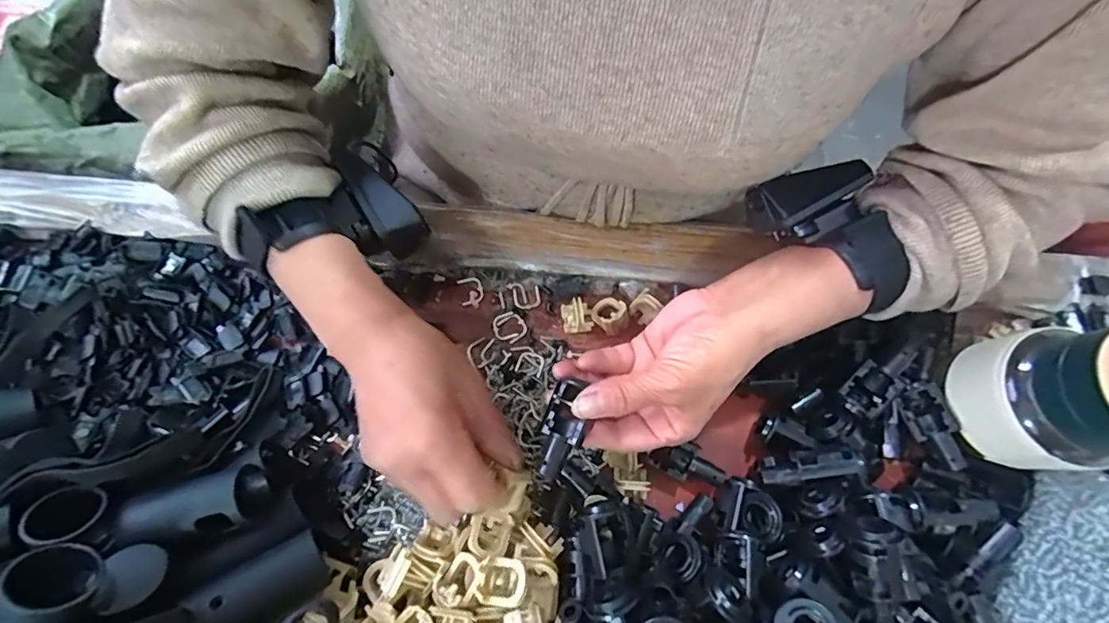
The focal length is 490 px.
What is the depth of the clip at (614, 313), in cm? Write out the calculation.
Edge pixels: (622, 301), (599, 326)
Physical span ~ 2.4 cm
Span in the image = sqrt((622 - 599)**2 + (326 - 301)**2) = 34 px
Depth = focal length * physical span / span in the image = 490 * 2.4 / 34 = 34.6 cm
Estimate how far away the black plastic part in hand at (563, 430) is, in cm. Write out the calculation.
Edge pixels: (581, 380), (547, 481)
Physical span ~ 5.9 cm
Span in the image = sqrt((581 - 547)**2 + (481 - 380)**2) = 107 px
Depth = focal length * physical span / span in the image = 490 * 5.9 / 107 = 27.0 cm
